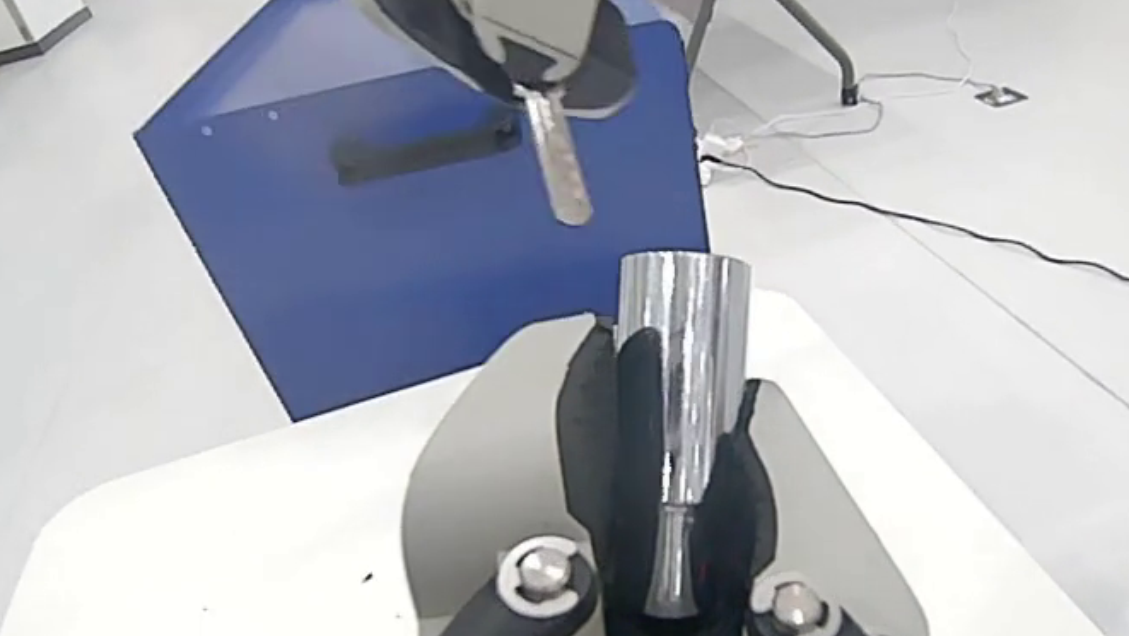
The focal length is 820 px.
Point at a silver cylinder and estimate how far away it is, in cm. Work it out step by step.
Location: (685, 305)
Endpoints: (667, 616), (686, 251)
Span in the image = √((686 − 667)² + (616 − 251)²) = 365 px
Physical span ≈ 5.1 cm
Distance = focal length × physical span / span in the image = 820 × 5.1 / 365 = 11.5 cm
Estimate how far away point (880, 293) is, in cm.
178.9
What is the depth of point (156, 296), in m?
2.213
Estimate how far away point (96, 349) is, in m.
2.036
